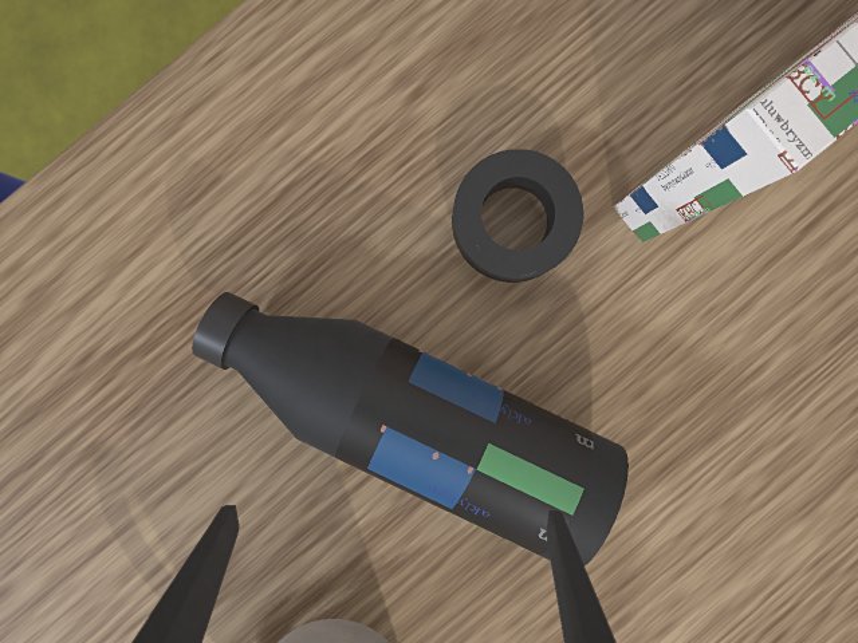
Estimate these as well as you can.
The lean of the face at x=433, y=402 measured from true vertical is 63 deg.
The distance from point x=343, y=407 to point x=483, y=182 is 11.4 centimeters.
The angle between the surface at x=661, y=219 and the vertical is 0 deg.
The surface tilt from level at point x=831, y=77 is 0 deg.
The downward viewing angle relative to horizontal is 88 deg.
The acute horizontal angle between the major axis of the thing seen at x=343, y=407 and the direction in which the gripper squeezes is 25 deg.
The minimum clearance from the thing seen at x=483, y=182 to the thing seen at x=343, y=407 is 4.4 centimeters.
